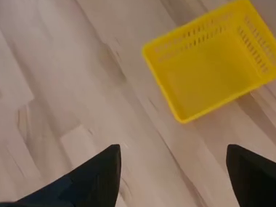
Operator: what is distance of the spot at (133, 1) to the camera
Robot: 39.5 cm.
Operator: Any idea how far the spot at (128, 81) is from the spot at (55, 120)?
Robot: 12.9 cm.
Operator: Give me the range from the camera to the spot at (110, 91).
Robot: 36.6 cm.
